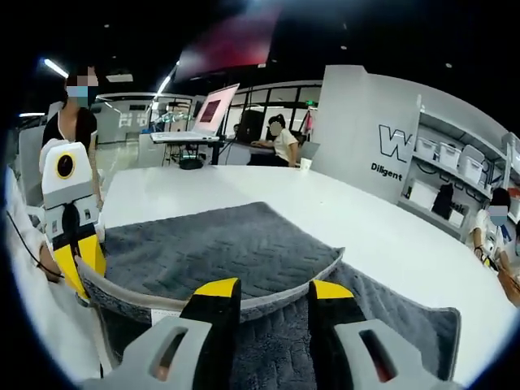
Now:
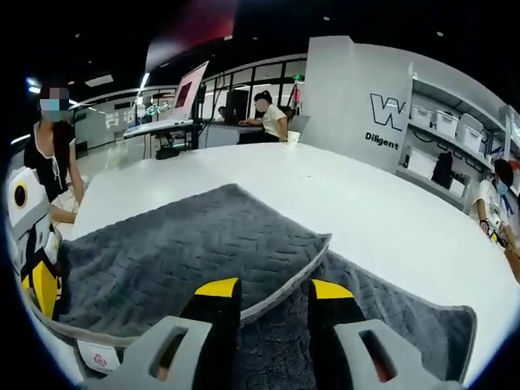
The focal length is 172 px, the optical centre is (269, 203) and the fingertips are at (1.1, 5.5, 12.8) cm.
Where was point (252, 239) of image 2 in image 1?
[284, 246]
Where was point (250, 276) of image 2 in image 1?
[287, 273]
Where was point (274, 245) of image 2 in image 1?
[301, 253]
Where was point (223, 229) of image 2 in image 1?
[260, 237]
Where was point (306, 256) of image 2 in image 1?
[326, 262]
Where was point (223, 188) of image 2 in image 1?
[254, 205]
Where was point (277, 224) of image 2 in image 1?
[302, 237]
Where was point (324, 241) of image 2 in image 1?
[339, 253]
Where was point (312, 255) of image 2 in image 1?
[330, 262]
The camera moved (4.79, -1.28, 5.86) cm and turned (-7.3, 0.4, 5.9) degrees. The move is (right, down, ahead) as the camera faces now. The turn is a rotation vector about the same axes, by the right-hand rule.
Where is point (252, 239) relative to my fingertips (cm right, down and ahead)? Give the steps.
Match in image 1: (284, 246)
Lens distortion: small
Corrected for the turn = (284, 246) rotated by (7.3, -0.4, -5.9) degrees = (286, 222)
Shift in x = 286 − 252 = 34 px
Pixels from centre = 286 − 269 = 17 px
Depth = (focal length × move right − pixels from centre × move ahead) ÷ shift = (172 × 4.79 − 17 × 5.86) ÷ 34 = (823.88 − 99.62) ÷ 34 = 724.26 ÷ 34 = 21.3 cm
Right of the camera ≈ -2.2 cm
Down from the camera ≈ 4.6 cm
From the fingertips = (right, down, depth) − fingertips = (-2.2, 4.6, 21.3) − (1.1, 5.5, 12.8) = (-3.3, -0.9, 8.5) cm
If I closed now, would that point be between the fingertips? no
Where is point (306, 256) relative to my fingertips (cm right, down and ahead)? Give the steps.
Match in image 1: (326, 262)
Lens distortion: too large to triangulate
Estimated depth ≈ 19.0 cm
Right of the camera ≈ 4.3 cm
Down from the camera ≈ 6.2 cm
From the fingertips = (right, down, depth) − fingertips = (4.3, 6.2, 19.0) − (1.1, 5.5, 12.8) = (3.2, 0.7, 6.2) cm
If I closed now, would that point be between the fingertips? no
